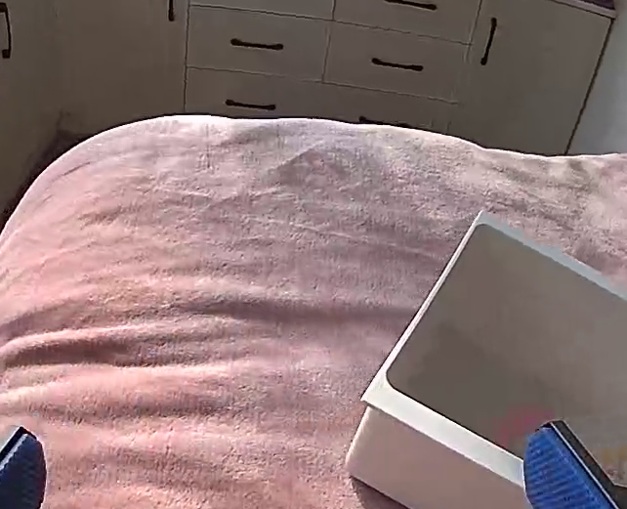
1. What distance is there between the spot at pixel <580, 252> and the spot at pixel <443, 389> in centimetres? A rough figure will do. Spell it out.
twenty-two centimetres
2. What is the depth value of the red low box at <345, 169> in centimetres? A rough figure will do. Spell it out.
no red low box visible
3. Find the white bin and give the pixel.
<468, 313>
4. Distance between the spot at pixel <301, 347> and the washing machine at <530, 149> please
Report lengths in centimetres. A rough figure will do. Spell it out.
no washing machine in this image
